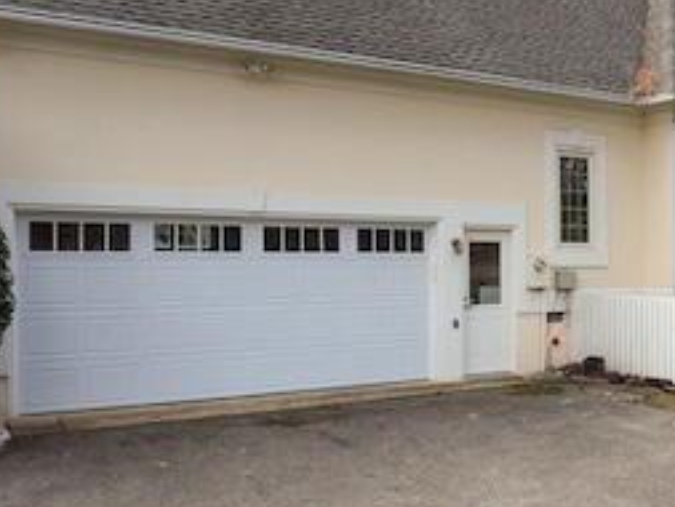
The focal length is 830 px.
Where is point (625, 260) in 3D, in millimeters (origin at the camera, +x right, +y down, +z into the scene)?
(4327, 111, 11816)

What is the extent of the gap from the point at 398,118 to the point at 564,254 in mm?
3100

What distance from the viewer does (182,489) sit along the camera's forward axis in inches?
265

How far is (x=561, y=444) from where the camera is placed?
7.47 metres

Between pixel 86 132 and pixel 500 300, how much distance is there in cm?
544

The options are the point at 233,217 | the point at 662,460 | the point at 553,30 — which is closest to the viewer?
the point at 662,460

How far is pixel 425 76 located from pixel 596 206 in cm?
331

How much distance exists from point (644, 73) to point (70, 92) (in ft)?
26.0

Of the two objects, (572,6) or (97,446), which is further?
(572,6)

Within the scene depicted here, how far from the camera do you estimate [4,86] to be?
9034 millimetres

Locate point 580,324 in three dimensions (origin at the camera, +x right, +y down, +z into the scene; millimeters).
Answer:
(3477, 1018, 11398)

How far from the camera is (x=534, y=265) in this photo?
1119 cm

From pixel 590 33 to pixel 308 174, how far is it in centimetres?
562

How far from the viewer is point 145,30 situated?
9159mm

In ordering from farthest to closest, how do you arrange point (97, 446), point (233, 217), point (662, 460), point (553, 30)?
point (553, 30), point (233, 217), point (97, 446), point (662, 460)

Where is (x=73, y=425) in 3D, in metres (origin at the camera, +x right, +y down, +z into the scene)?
(-2.50, 1.69, 9.11)

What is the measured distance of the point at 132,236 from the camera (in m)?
9.55

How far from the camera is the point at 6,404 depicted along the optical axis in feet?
29.5

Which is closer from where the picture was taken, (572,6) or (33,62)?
(33,62)

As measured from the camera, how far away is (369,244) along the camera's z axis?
34.5 feet

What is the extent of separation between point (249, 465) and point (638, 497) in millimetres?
3254

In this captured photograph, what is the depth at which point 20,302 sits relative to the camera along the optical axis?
9141mm
